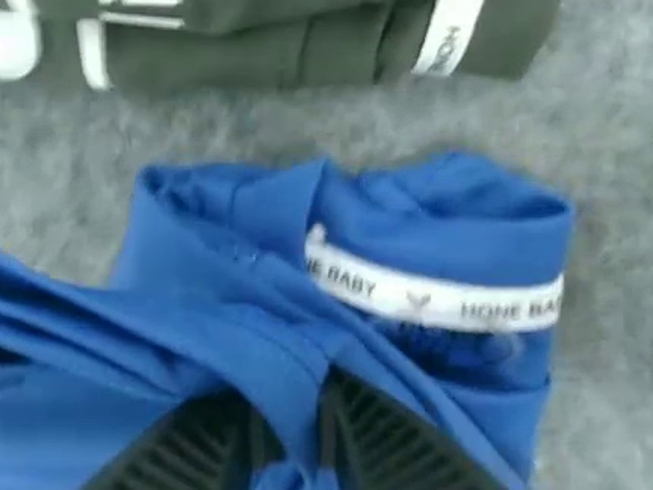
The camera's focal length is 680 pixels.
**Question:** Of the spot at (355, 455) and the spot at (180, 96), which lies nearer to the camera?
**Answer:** spot at (355, 455)

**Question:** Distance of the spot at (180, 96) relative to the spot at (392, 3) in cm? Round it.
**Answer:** 6

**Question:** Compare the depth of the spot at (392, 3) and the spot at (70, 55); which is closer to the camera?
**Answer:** spot at (392, 3)

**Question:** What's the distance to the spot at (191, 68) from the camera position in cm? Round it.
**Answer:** 17

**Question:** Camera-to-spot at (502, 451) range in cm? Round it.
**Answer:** 15

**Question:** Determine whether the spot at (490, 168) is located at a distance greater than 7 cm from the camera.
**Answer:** yes

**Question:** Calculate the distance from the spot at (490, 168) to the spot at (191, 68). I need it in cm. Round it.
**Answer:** 8

